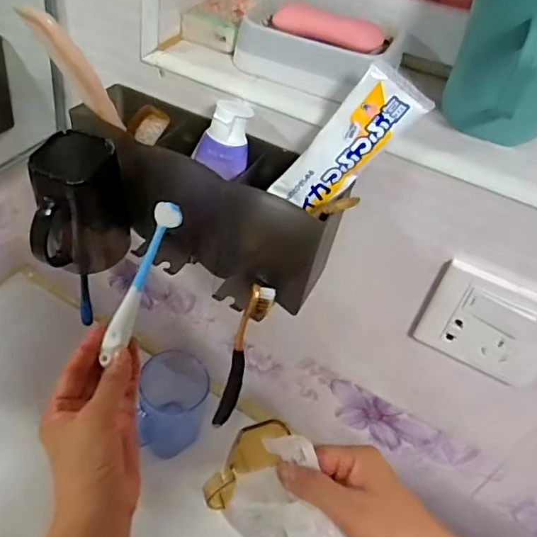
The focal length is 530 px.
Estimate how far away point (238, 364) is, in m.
0.426
